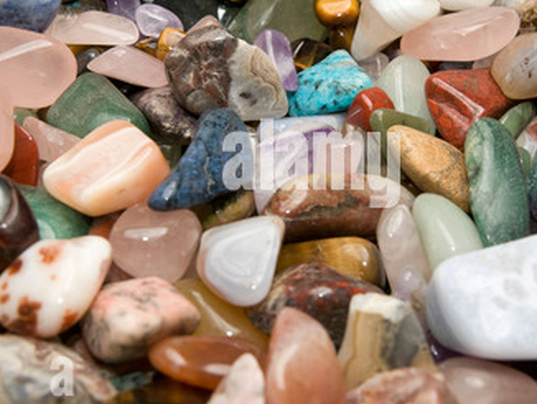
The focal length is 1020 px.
camera-to-mottled jasper stone @ (33,376) distance = 6.8 in
distant one of the red jasper stone @ (463,101), the surface at (516,338) = the red jasper stone @ (463,101)
lens-to-blue sodalite stone @ (12,5) distance = 9.2 in
d(the mottled jasper stone @ (33,376), the blue sodalite stone @ (12,5)) = 3.8 in
the surface at (483,86) depth (from camera) = 9.0 in
measured depth of the surface at (353,88) = 9.0 in
